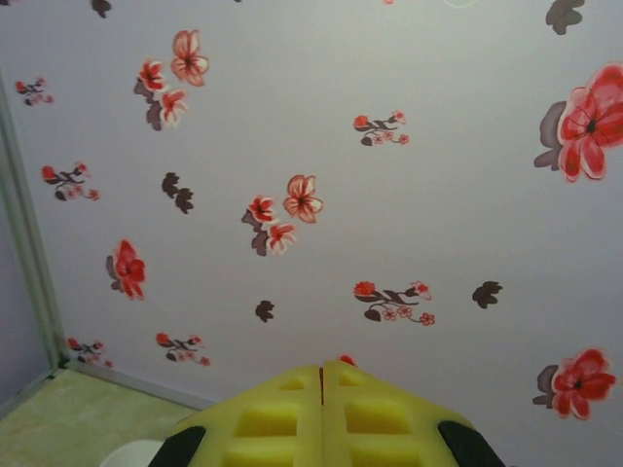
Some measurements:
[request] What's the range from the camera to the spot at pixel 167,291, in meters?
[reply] 0.663 m.
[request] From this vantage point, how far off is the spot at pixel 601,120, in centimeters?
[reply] 39.8 cm.
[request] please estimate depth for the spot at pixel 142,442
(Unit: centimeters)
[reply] 55.5 cm.
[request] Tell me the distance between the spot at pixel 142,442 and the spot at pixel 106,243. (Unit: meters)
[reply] 0.332 m.
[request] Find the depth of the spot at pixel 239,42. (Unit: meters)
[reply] 0.479 m.
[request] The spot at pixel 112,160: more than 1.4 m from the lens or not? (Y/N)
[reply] N.
